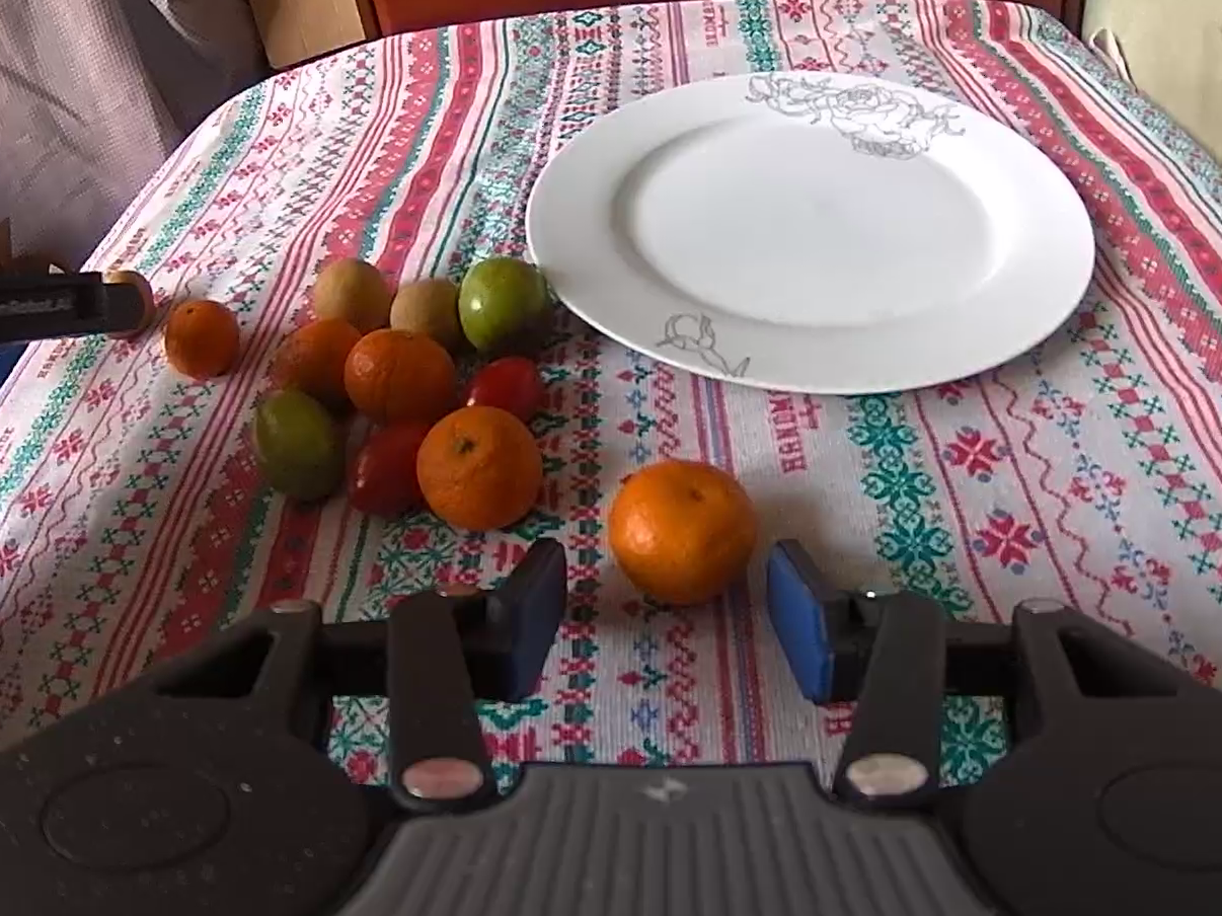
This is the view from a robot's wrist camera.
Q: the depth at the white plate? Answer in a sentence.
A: The depth of the white plate is 26.5 cm.
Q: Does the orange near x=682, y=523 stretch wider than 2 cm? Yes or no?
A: Yes.
